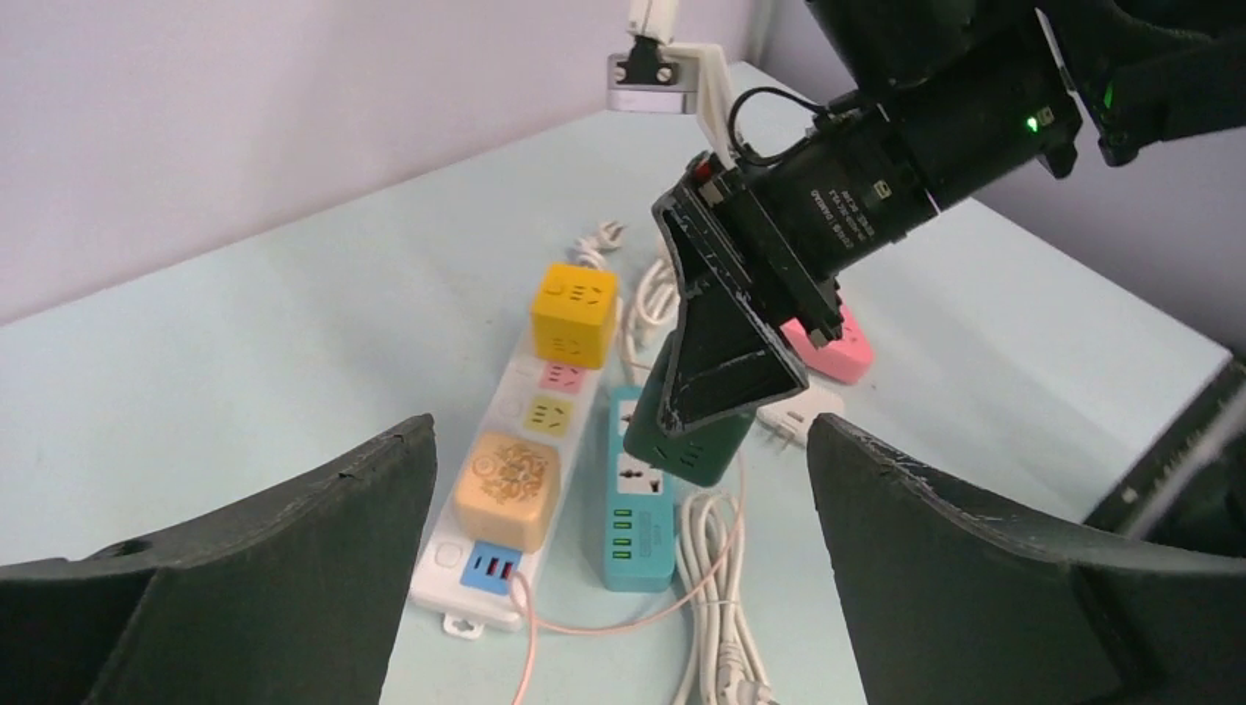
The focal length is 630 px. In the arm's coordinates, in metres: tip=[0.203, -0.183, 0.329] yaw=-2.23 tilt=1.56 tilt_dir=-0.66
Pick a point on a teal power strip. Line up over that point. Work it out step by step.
Teal power strip: at (638, 564)
Where the gripper would land: below the picture
Error right in the picture ≈ 0.022 m
Error up in the picture ≈ 0.084 m
Picture right, in the arm's axes = (cos(yaw), sin(yaw)) = (cos(-2.23), sin(-2.23)) = (-0.612, -0.790)
Picture up, in the arm's axes = (-sin(yaw), cos(yaw)) = (0.790, -0.612)
Move = error right × picture right + error up × picture up = 0.022 × (-0.612, -0.790) + 0.084 × (0.790, -0.612) = (0.053, -0.069) m
Goal = tip + move = (0.203, -0.183) + (0.053, -0.069) = (0.256, -0.252) m
Distance to move = √(0.053² + (-0.069)²) = 0.087 m
Lined up to begin with (within 0.02 m)? 0.087 ≥ 0.02, so no
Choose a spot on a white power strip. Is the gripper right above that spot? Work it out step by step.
White power strip: at (542, 388)
Where the gripper would land: below the picture
Error right in the picture ≈ -0.054 m
Error up in the picture ≈ 0.229 m
Picture right, in the arm's axes = (cos(yaw), sin(yaw)) = (cos(-2.23), sin(-2.23)) = (-0.612, -0.790)
Picture up, in the arm's axes = (-sin(yaw), cos(yaw)) = (0.790, -0.612)
Move = error right × picture right + error up × picture up = -0.054 × (-0.612, -0.790) + 0.229 × (0.790, -0.612) = (0.214, -0.097) m
Goal = tip + move = (0.203, -0.183) + (0.214, -0.097) = (0.417, -0.280) m
Distance to move = √(0.214² + (-0.097)²) = 0.235 m
Lined up (within 0.02 m)? 0.235 ≥ 0.02, so no
